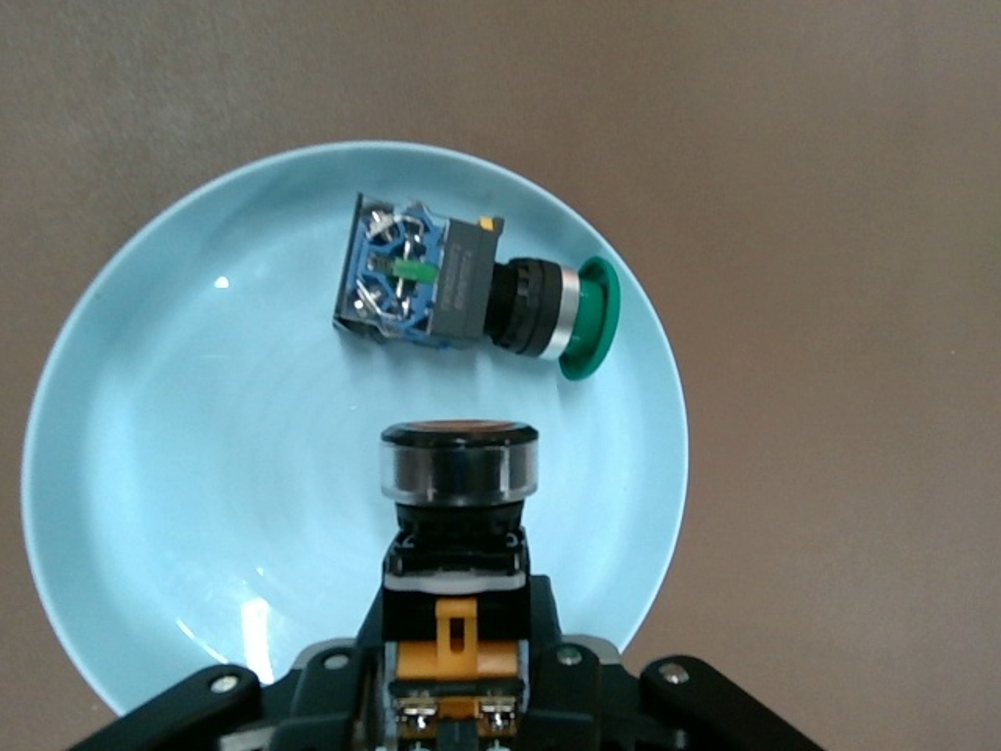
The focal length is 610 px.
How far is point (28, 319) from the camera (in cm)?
15.5
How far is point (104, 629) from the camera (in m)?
0.151
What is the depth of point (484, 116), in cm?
19.5
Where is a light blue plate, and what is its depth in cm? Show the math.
Pixel: (210, 520)
Edge pixels: (26, 453), (676, 370)
Apparent size = sqrt((676 - 26)^2 + (453 - 370)^2) = 655 px
Physical size: about 17.8 cm
Distance from the camera = focal length * physical size / apparent size = 610 * 17.8 / 655 = 16.6 cm
